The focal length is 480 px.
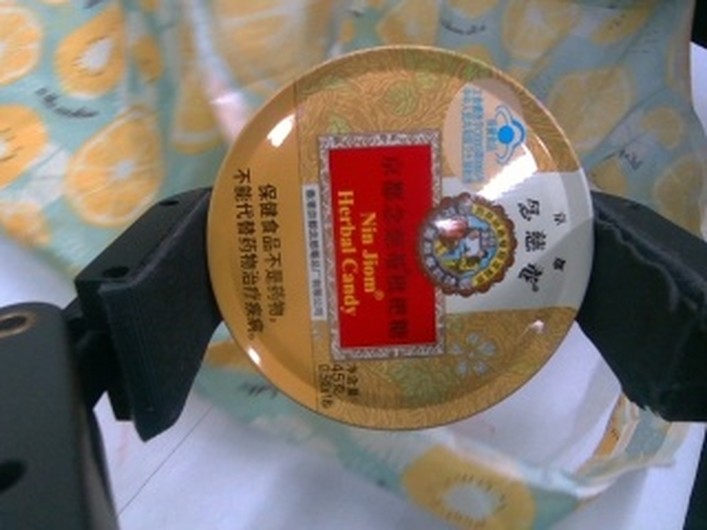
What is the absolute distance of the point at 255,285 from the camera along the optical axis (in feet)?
0.258

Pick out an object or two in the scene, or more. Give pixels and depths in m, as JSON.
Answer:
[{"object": "round candy tin", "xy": [401, 235], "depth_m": 0.078}]

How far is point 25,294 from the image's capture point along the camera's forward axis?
221mm

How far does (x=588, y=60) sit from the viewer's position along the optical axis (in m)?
0.266

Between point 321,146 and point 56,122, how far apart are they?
192 mm

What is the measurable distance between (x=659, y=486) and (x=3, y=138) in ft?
1.115

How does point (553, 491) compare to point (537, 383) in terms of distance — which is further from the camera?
point (537, 383)

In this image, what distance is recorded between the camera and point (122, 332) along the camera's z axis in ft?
0.209

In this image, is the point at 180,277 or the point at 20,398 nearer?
the point at 20,398

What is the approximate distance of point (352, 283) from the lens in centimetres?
7.8

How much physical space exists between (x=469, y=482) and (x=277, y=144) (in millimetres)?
149

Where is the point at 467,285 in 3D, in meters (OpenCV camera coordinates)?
(0.018, 0.003, 0.078)

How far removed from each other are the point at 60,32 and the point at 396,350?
24.3 cm

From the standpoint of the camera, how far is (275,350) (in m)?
0.079

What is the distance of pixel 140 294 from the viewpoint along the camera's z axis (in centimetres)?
6.4

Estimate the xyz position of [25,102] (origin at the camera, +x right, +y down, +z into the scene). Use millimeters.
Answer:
(-150, -74, 220)

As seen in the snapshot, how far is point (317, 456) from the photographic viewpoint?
0.681 ft

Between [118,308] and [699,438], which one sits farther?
[699,438]
